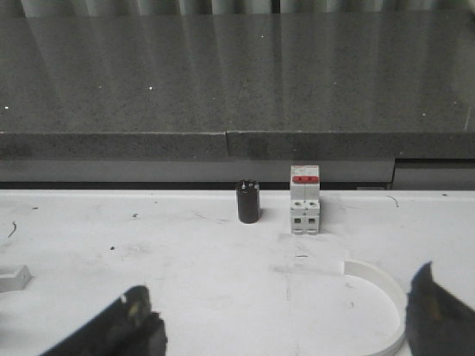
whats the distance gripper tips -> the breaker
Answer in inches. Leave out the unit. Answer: 15.7
